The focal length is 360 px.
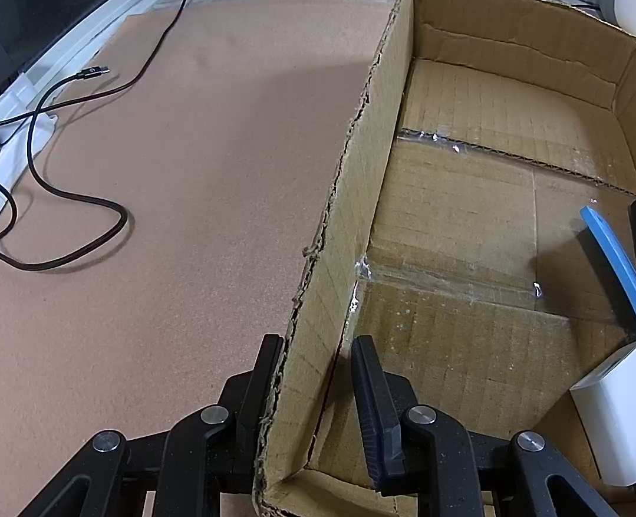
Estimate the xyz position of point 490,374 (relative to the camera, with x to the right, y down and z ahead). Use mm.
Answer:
(65, 45, 122)

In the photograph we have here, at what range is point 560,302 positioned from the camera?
13.0 cm

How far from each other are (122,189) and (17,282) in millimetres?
95

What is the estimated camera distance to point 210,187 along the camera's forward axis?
0.18 m

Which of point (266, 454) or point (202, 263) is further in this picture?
point (202, 263)

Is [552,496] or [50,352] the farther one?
[50,352]

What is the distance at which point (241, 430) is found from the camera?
7.4 cm

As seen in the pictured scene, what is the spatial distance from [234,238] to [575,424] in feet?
0.56

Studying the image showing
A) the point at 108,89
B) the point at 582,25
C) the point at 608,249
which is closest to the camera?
the point at 608,249

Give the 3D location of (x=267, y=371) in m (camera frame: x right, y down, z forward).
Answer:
(-0.013, 0.030, 0.092)

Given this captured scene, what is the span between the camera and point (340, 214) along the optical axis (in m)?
0.10

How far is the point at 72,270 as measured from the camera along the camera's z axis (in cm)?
16.9

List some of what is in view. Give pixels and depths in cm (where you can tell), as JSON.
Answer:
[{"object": "white plug-in charger cube", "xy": [626, 429]}, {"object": "light blue plastic strip", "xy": [623, 279], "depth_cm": 10.8}, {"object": "black cable", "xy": [81, 196]}]

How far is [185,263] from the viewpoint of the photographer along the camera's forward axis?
0.16 metres

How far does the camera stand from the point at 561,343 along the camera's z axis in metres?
0.12

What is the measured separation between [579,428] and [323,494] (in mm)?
102

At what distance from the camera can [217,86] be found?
0.738 ft

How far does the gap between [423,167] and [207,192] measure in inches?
4.38
